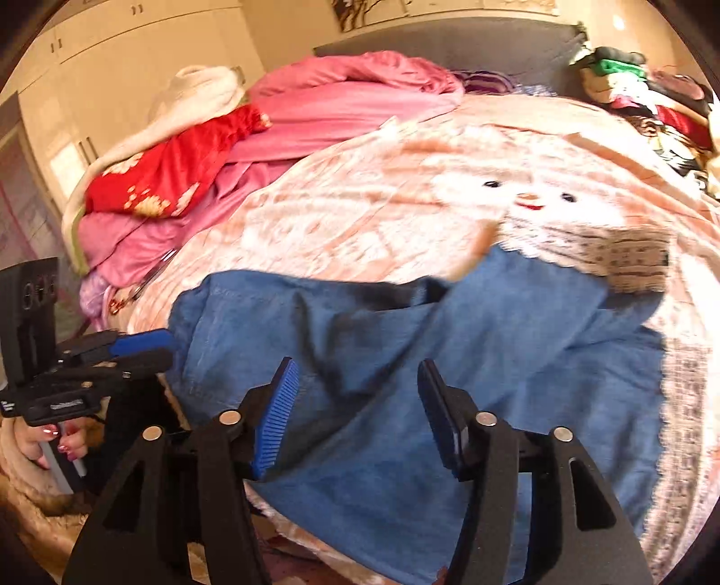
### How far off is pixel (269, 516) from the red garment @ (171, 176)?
645 millimeters

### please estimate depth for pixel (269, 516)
182 millimeters

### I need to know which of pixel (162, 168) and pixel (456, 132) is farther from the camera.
pixel (456, 132)

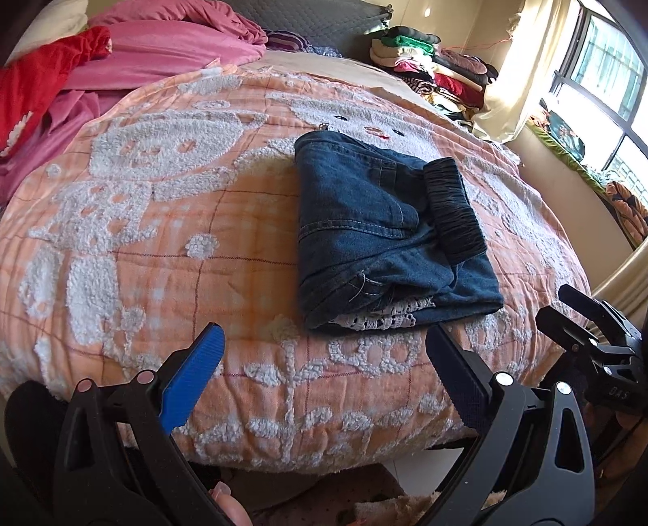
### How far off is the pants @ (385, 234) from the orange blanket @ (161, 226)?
168 millimeters

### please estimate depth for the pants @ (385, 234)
156 millimeters

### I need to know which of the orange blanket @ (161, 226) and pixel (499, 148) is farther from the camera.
pixel (499, 148)

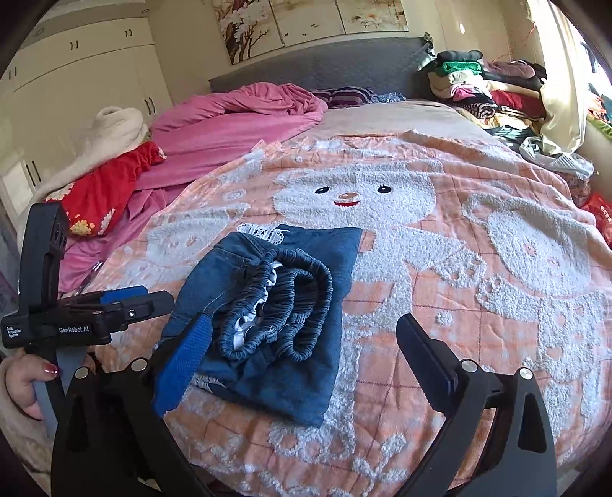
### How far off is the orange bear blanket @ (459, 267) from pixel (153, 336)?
384 millimeters

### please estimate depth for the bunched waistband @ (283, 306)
181 millimeters

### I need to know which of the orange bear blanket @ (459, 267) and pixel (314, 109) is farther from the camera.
pixel (314, 109)

